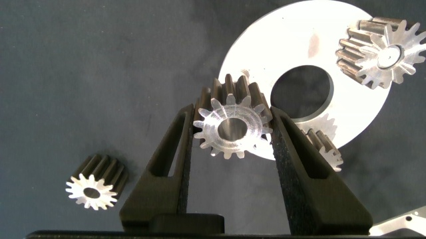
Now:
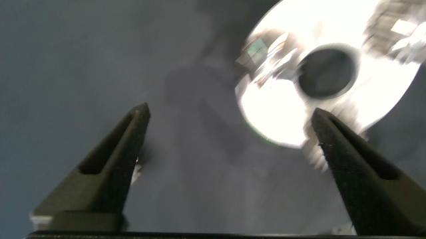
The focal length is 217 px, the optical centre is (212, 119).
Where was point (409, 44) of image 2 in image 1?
[374, 68]
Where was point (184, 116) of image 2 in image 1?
hidden
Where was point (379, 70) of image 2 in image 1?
[352, 90]
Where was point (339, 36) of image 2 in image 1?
[311, 59]
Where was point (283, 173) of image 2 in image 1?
[266, 190]
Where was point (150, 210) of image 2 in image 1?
hidden
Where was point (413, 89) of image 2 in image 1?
[386, 108]
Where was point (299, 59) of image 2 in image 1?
[274, 81]
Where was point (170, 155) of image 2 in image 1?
hidden
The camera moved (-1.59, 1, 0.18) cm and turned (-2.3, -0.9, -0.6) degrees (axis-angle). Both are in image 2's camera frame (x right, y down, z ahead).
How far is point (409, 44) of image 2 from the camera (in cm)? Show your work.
Match in image 1: (374, 68)
Lens distortion: small
With the camera's turn undone = (374, 68) rotated by (2.3, 0.9, 0.6) degrees = (382, 60)
Parallax in x = 382 - 409 = -27 px
Pixels from centre = 382 - 212 = 170 px
Depth = (focal length * move right - pixels from centre * move ahead) / parallax = (217 * (-1.59) - 170 * 0.18) / (-27) = (-345.03 - 30.6) / (-27) = -375.63 / (-27) = 13.9 cm
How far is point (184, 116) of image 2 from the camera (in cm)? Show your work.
Match in image 1: hidden, so can't triangulate
Depth ≈ 20.5 cm
